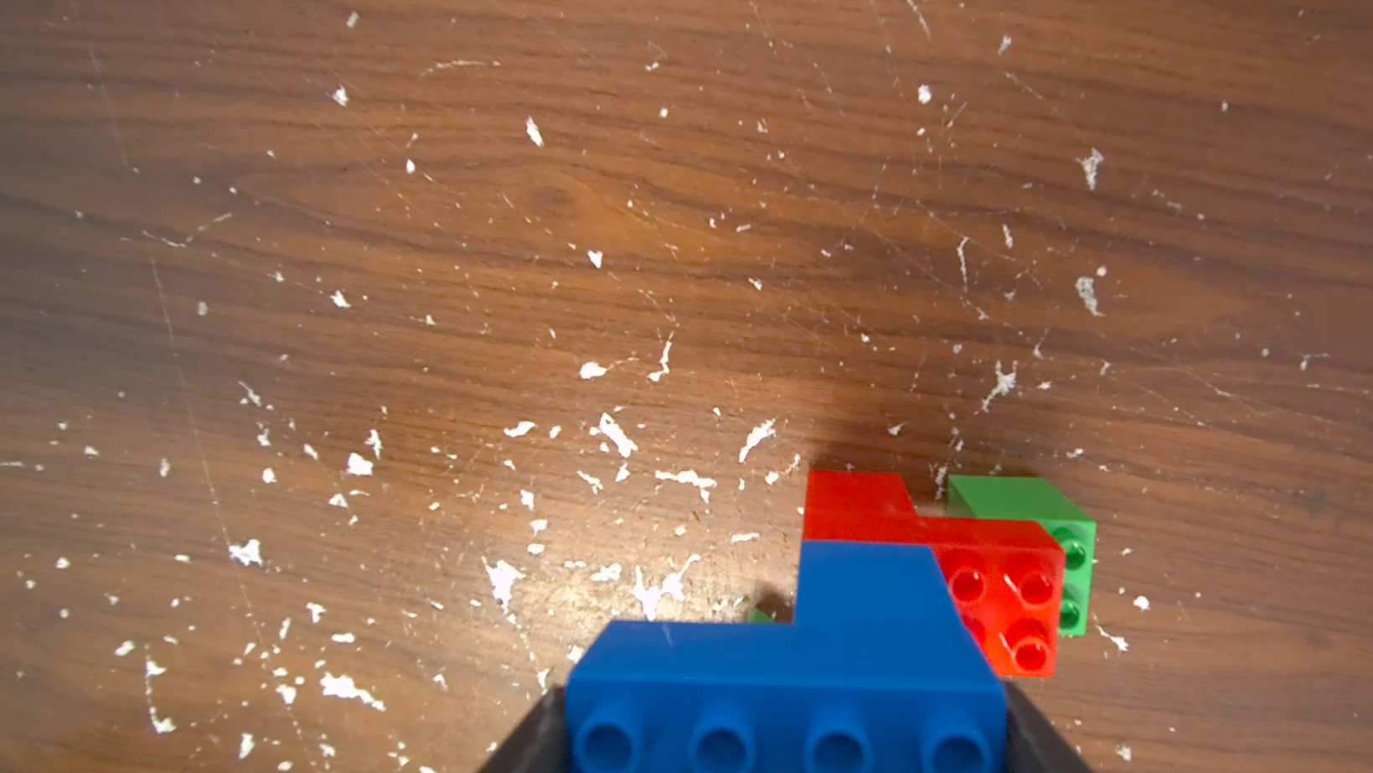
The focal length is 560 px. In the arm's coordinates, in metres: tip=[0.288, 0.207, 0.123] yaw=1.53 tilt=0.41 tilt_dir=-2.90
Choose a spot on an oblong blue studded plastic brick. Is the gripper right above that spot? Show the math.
Oblong blue studded plastic brick: at (723, 730)
Going straight down, the gripper lands at: (769, 723)
Gap right in the image: about -0.004 m
Gap up in the image: about 0.010 m
Image right, in the arm's axes = (cos(yaw), sin(yaw)) = (cos(1.53), sin(1.53)) = (0.041, 0.999)
Image up, in the arm's axes = (-sin(yaw), cos(yaw)) = (-0.999, 0.041)
Move = gap right * image right + gap up * image up = -0.004 * (0.041, 0.999) + 0.010 * (-0.999, 0.041) = (-0.010, -0.004) m
Target = tip + move = (0.288, 0.207) + (-0.010, -0.004) = (0.278, 0.203) m
Length of the move = sqrt((-0.010)^2 + (-0.004)^2) = 0.011 m
Lined up (within 0.02 m)? 0.011 < 0.02, so yes
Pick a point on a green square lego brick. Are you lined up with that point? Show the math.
Green square lego brick: at (980, 496)
Going straight down, the gripper lands at: (769, 723)
Gap right in the image: about 0.055 m
Gap up in the image: about 0.017 m
Image right, in the arm's axes = (cos(yaw), sin(yaw)) = (cos(1.53), sin(1.53)) = (0.041, 0.999)
Image up, in the arm's axes = (-sin(yaw), cos(yaw)) = (-0.999, 0.041)
Move = gap right * image right + gap up * image up = 0.055 * (0.041, 0.999) + 0.017 * (-0.999, 0.041) = (-0.015, 0.056) m
Target = tip + move = (0.288, 0.207) + (-0.015, 0.056) = (0.273, 0.263) m
Length of the move = sqrt((-0.015)^2 + 0.056^2) = 0.058 m
Lined up (within 0.02 m)? 0.058 >= 0.02, so no
